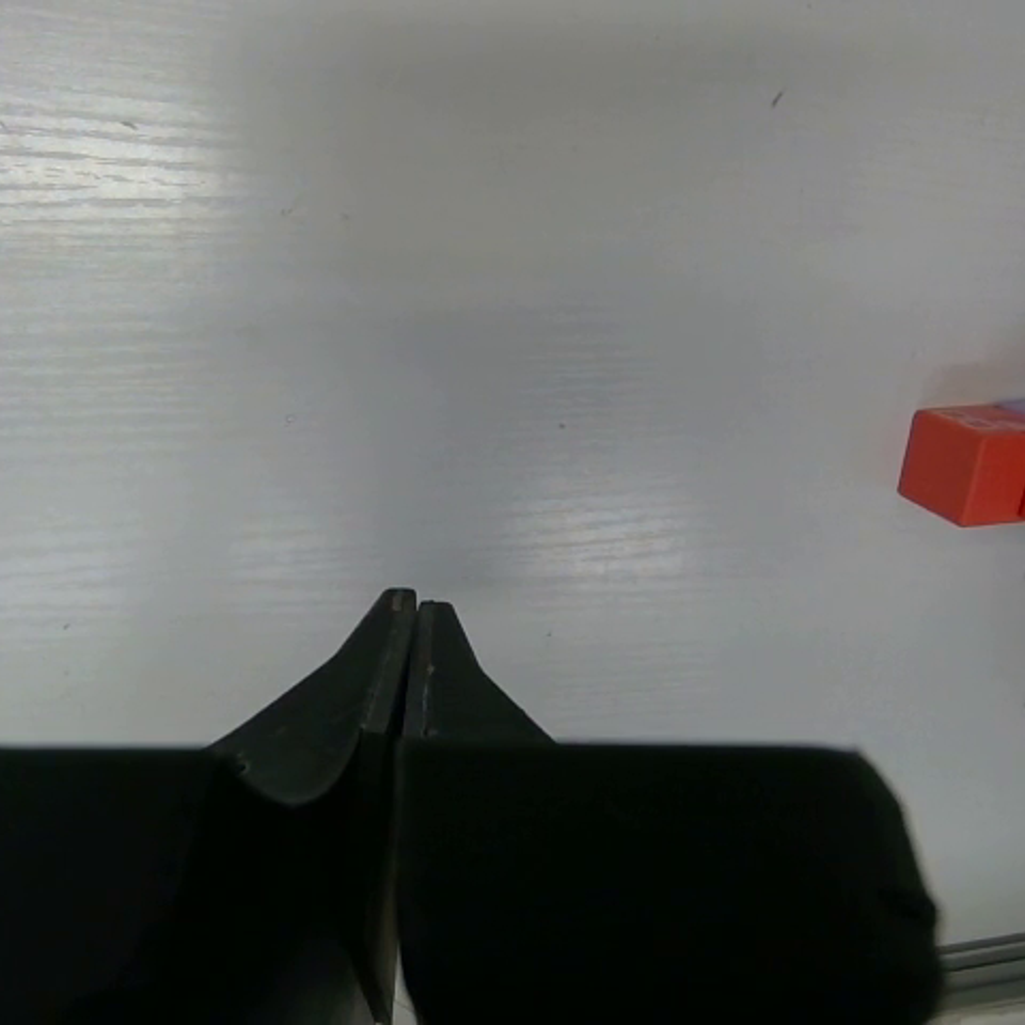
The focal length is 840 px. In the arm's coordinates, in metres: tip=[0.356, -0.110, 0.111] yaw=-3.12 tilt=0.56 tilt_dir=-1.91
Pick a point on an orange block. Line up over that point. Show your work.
Orange block: pixel (968, 460)
Going straight down, the gripper lands at: (356, 458)
Offset right in the picture ≈ 0.182 m
Offset up in the picture ≈ -0.004 m
Picture right, in the arm's axes = (cos(yaw), sin(yaw)) = (cos(-3.12), sin(-3.12)) = (-1.000, -0.022)
Picture up, in the arm's axes = (-sin(yaw), cos(yaw)) = (0.022, -1.000)
Move = offset right · picture right + offset up · picture up = 0.182 · (-1.000, -0.022) + (-0.004) · (0.022, -1.000) = (-0.182, 0.000) m
New position = tip + move = (0.356, -0.110) + (-0.182, 0.000) = (0.174, -0.110) m
Distance to move = √((-0.182)² + 0.000²) = 0.182 m
Lined up before moving (within 0.02 m)? 0.182 ≥ 0.02, so no
